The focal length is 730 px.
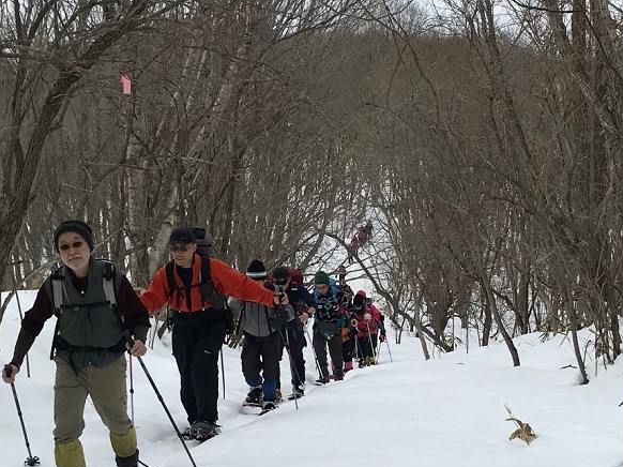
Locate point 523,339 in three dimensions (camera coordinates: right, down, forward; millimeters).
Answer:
(3474, 1721, 11696)

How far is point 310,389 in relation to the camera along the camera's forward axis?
385 inches

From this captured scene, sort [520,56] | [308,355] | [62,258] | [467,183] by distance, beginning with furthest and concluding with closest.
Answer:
[308,355], [467,183], [520,56], [62,258]

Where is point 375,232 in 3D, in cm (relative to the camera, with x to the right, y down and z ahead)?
(200, -1, 2282)

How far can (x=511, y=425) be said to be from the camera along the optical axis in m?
5.05

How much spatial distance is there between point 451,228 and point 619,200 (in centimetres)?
557

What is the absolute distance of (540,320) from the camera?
59.9ft

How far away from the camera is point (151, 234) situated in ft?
36.3

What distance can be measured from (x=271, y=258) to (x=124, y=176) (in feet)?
17.6

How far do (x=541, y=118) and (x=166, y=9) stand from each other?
5.34 m

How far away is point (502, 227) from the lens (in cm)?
1182

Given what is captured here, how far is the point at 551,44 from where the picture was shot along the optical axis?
689cm

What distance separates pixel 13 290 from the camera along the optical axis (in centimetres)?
643

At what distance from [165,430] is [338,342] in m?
5.14

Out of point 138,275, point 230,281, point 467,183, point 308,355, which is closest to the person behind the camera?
point 230,281

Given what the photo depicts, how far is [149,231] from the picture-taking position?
1097 centimetres

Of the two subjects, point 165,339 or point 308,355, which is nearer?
point 165,339

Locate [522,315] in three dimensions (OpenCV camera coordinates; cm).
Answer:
(420, 163, 1426)

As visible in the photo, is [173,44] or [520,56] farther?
[520,56]

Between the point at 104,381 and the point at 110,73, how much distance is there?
193 centimetres

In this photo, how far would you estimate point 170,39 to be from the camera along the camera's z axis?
14.3 feet

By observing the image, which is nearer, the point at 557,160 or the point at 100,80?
the point at 100,80

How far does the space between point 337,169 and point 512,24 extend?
29.9 feet
